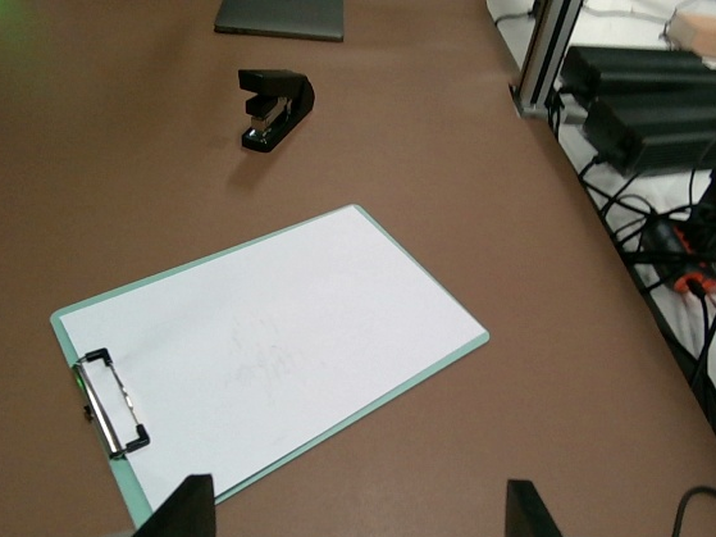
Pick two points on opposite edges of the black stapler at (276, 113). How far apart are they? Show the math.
Real span ≈ 8.5 cm
Opposite edges: (276, 71), (276, 145)
Span in pixels = 145 − 71 = 74 px
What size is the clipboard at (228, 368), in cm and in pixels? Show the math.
Real span ≈ 30.6 cm
Opposite edges: (96, 423), (437, 282)
Span in pixels = √((437 − 96)² + (423 − 282)²) = 369 px
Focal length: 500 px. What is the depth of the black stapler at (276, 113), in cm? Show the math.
Depth = focal length × real span / span in pixels = 500 × 8.5 / 74 = 57.4 cm
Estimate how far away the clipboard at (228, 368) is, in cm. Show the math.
Depth = focal length × real span / span in pixels = 500 × 30.6 / 369 = 41.5 cm
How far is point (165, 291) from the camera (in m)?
0.438
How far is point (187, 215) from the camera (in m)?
0.510
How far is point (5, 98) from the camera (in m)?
0.611
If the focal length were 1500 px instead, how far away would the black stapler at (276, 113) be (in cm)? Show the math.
Depth = focal length × real span / span in pixels = 1500 × 8.5 / 74 = 172.3 cm
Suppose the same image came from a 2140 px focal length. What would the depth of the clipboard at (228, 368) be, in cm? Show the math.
Depth = focal length × real span / span in pixels = 2140 × 30.6 / 369 = 177.5 cm
